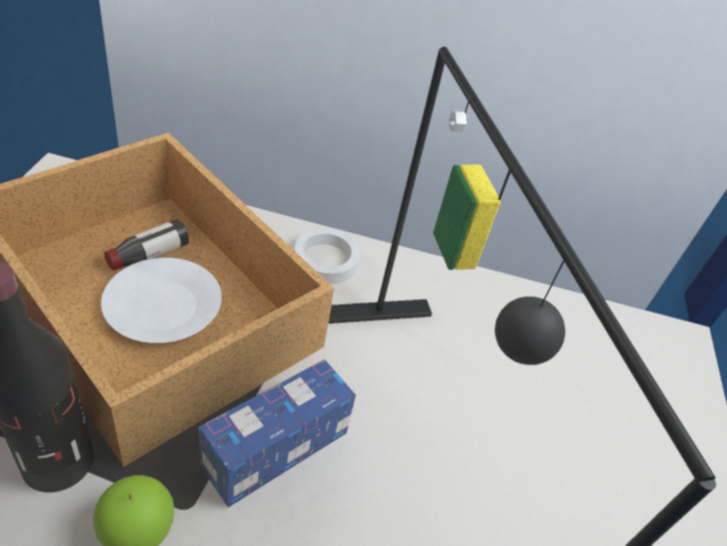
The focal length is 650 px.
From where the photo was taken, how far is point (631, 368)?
0.406m

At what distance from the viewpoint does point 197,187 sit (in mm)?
985

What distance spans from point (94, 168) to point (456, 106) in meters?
0.615

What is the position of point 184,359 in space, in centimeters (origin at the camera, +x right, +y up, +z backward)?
(-19.7, -9.6, -71.9)

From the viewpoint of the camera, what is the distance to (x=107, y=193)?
0.989 meters

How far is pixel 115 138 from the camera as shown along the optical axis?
268.2 cm

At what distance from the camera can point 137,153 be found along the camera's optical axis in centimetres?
98.2

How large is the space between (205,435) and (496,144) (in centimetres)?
42.2

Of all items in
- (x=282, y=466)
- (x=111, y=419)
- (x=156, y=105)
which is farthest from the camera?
(x=156, y=105)

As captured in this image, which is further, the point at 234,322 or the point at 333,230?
the point at 333,230

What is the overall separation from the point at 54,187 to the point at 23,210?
5.2 cm

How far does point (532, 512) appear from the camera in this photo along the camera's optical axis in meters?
0.784

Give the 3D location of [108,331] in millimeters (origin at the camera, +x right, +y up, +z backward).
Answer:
(-341, -78, -874)

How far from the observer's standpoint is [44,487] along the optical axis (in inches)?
27.75

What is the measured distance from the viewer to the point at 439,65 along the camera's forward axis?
0.691 m

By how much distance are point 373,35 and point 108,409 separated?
2.461 feet
